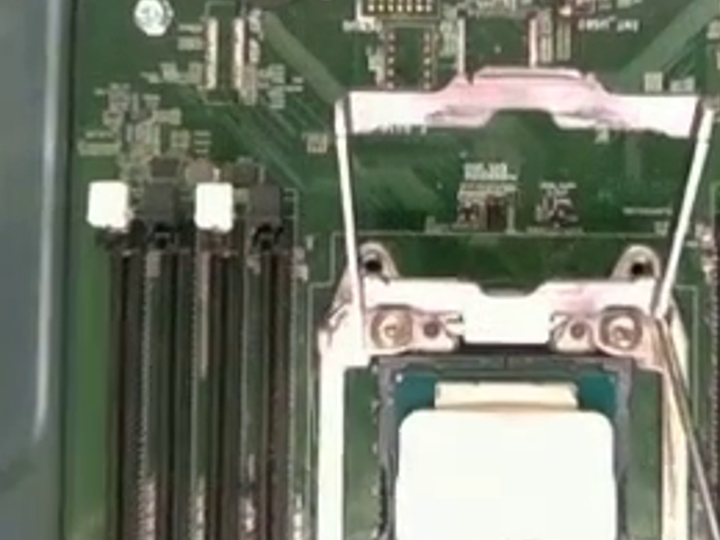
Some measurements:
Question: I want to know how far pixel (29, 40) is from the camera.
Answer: 21.5 cm

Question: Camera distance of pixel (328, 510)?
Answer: 23.1 cm

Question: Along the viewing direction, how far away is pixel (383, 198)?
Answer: 22.9 cm

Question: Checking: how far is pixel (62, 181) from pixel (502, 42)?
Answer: 9.5 cm

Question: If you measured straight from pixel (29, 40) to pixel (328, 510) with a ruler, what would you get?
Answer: 11.1 cm

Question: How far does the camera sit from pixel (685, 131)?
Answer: 22.3 cm

